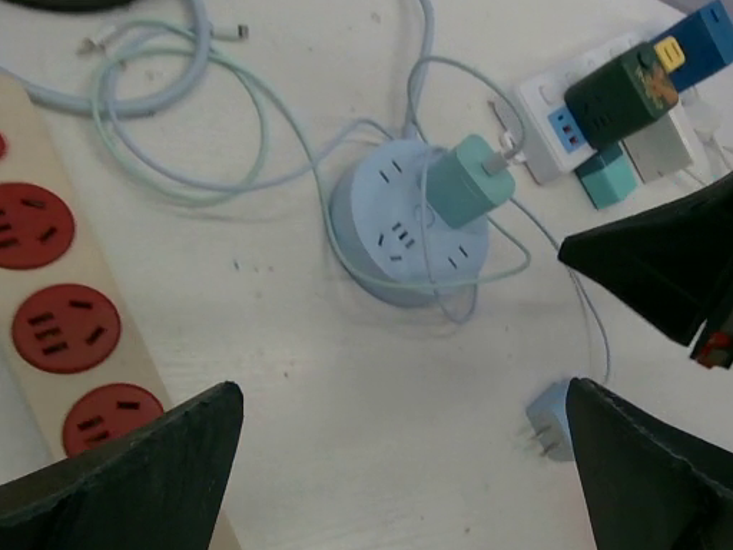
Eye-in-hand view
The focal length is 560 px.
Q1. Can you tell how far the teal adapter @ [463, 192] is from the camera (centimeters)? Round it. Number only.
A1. 32

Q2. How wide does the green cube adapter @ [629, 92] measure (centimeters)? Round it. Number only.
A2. 5

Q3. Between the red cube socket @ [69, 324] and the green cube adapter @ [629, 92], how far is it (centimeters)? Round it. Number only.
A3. 38

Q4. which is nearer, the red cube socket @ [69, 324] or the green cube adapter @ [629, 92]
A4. red cube socket

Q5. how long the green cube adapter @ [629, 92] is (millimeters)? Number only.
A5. 74

